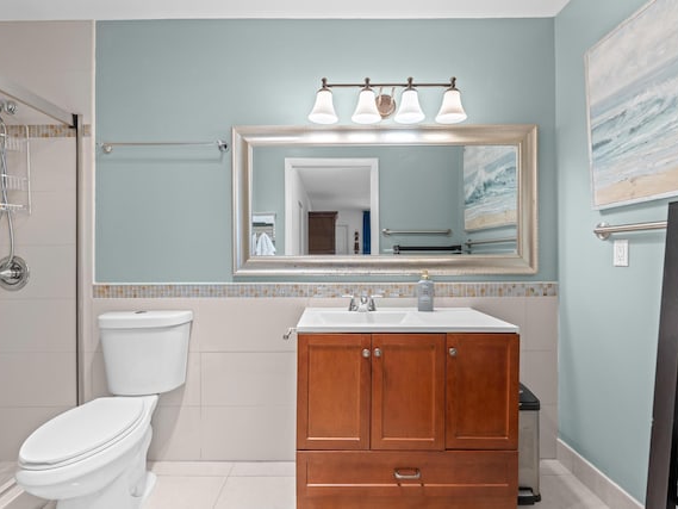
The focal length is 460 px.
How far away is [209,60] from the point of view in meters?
2.39

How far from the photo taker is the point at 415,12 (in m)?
2.35

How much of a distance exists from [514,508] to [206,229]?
1.87 metres

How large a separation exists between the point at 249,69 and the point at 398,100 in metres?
0.79

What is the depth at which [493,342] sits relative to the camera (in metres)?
1.82

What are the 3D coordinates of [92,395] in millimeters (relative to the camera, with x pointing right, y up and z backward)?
(-1284, -732, -2378)

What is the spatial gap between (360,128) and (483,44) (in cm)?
77

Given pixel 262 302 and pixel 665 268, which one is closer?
pixel 665 268

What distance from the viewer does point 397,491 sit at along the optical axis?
1.82 metres

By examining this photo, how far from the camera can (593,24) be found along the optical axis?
6.74ft

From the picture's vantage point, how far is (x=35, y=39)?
2.36m

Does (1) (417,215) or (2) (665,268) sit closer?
(2) (665,268)

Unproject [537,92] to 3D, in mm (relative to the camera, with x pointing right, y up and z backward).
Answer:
(1032, 841, -2406)

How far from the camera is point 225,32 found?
2384 millimetres

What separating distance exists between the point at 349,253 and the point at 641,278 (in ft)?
4.17

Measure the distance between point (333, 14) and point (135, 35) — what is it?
3.38ft

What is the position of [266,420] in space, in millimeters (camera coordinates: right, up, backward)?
(-377, -858, -2381)

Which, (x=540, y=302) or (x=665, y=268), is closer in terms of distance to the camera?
(x=665, y=268)

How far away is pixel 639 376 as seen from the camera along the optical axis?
181 centimetres

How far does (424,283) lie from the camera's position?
2.30m

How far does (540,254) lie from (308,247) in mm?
1214
